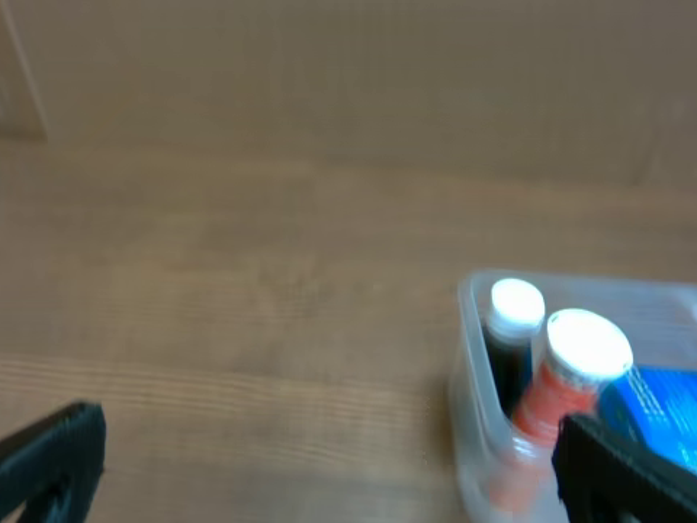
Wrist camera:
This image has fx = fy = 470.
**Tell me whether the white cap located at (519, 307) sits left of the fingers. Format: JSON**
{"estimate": false}

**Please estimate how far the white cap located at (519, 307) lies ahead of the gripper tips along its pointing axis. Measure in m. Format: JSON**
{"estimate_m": 0.148}

